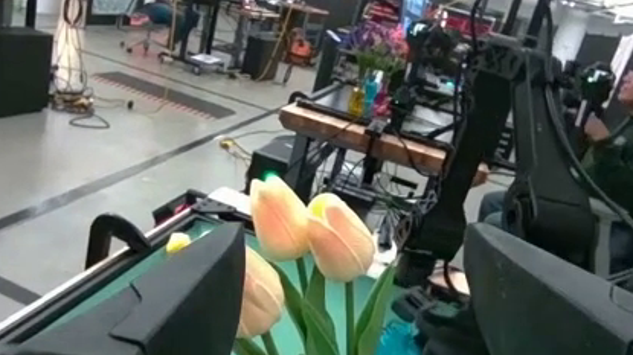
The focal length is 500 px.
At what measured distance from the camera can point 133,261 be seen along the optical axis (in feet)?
2.249

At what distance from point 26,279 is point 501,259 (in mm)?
2208

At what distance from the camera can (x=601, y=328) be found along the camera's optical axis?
0.211 ft

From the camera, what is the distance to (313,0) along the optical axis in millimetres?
5525

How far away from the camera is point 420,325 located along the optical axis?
20.61 inches

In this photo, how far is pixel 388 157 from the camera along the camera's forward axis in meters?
1.766

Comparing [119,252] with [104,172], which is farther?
[104,172]

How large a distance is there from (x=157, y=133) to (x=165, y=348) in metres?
3.891

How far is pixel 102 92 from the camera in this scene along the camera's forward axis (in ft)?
14.092

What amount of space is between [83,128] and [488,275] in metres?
3.816

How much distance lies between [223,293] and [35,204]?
2726mm

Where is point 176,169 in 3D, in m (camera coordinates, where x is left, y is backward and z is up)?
(0.914, -3.216, 0.051)

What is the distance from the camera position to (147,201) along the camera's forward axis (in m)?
2.735

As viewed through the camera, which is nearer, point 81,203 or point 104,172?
point 81,203

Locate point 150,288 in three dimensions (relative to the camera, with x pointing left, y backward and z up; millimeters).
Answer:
(25, -73, -16)

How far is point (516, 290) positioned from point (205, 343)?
2.06 inches

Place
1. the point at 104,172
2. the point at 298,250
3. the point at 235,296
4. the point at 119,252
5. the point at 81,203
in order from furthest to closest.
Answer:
the point at 104,172 → the point at 81,203 → the point at 119,252 → the point at 298,250 → the point at 235,296

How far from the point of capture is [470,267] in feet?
0.334

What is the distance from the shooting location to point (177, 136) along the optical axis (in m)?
3.790

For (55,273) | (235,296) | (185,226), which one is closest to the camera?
(235,296)

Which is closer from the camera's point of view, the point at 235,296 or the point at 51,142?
the point at 235,296

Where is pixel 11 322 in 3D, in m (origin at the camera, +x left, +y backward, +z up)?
(0.323, -0.524, -0.153)

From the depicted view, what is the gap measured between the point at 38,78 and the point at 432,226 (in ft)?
11.643
